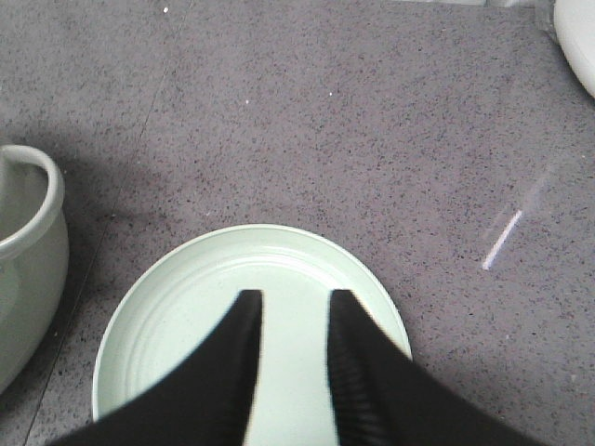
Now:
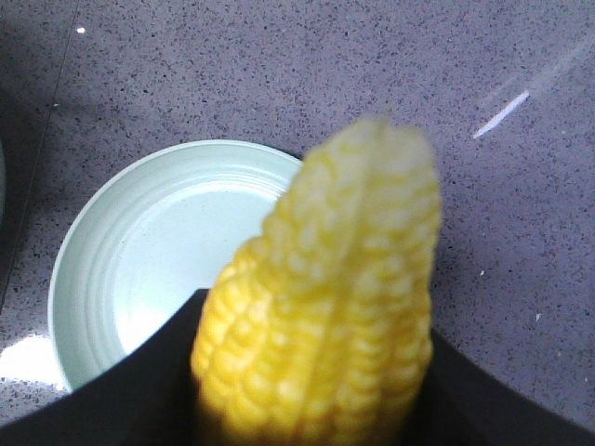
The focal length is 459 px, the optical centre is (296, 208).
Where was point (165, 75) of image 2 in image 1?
[204, 188]
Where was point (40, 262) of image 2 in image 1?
[86, 346]
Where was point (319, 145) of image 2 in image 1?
[336, 232]
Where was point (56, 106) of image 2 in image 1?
[113, 216]
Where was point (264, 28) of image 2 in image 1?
[283, 151]
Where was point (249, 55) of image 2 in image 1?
[273, 170]
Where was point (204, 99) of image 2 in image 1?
[237, 204]
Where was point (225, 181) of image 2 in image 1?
[256, 261]
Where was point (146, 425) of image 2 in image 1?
on the gripper
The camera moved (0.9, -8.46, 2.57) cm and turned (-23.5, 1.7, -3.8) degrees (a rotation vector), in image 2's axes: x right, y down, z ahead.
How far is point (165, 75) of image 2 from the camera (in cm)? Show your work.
Same point in image 1: (204, 188)
Lens distortion: small
With the camera's turn undone = (204, 188) rotated by (23.5, -1.7, 3.8) degrees = (187, -24)
Disparity in y = -24 - 75 = -99 px
Pixels from centre = -24 - 208 = -232 px
Depth = (focal length * move down - pixels from centre * move ahead) / disparity = (459 * (-8.46) - (-232) * 2.57) / (-99) = (-3883.14 - (-596.24)) / (-99) = -3286.9 / (-99) = 33.2 cm
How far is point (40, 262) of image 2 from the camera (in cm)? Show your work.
Same point in image 1: (86, 346)
Lens distortion: small
With the camera's turn undone = (86, 346) rotated by (23.5, -1.7, 3.8) degrees = (73, 140)
Disparity in y = 140 - 262 = -122 px
Pixels from centre = 140 - 208 = -68 px
Depth = (focal length * move down - pixels from centre * move ahead) / disparity = (459 * (-8.46) - (-68) * 2.57) / (-122) = (-3883.14 - (-174.76)) / (-122) = -3708.38 / (-122) = 30.4 cm
